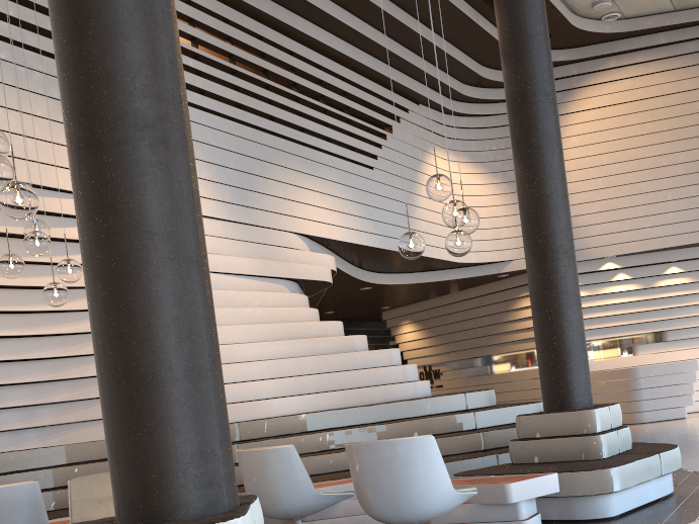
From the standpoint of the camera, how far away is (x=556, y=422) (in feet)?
20.5

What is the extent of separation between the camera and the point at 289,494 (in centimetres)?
551

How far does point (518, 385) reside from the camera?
15.9 m

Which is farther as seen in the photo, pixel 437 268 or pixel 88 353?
pixel 437 268

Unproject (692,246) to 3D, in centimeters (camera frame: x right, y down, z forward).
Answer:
(547, -26, 1416)

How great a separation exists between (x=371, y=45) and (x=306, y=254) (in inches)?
128

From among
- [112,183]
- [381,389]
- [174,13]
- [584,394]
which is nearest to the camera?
[112,183]

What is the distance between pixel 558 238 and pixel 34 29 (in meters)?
4.38

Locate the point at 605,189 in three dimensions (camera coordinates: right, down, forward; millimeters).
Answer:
(4053, -1139, 14267)

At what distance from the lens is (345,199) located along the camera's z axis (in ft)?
36.9

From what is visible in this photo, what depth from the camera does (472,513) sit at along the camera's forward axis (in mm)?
5394

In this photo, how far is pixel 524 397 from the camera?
51.9ft

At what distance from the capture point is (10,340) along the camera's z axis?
7.16 meters

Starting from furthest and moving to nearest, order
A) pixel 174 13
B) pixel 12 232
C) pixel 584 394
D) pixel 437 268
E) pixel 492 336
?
1. pixel 492 336
2. pixel 437 268
3. pixel 12 232
4. pixel 584 394
5. pixel 174 13

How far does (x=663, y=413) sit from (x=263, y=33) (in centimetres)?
828

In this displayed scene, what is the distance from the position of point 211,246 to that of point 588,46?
8.14 metres

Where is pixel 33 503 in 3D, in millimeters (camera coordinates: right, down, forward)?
(-1820, 1384, 5101)

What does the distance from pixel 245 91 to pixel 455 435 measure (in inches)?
173

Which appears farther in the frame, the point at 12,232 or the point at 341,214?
the point at 341,214

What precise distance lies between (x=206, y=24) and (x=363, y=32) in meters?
2.66

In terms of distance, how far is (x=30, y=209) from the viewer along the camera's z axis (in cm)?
413

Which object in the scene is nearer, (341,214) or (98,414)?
(98,414)

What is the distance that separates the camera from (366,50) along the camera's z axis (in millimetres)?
12086
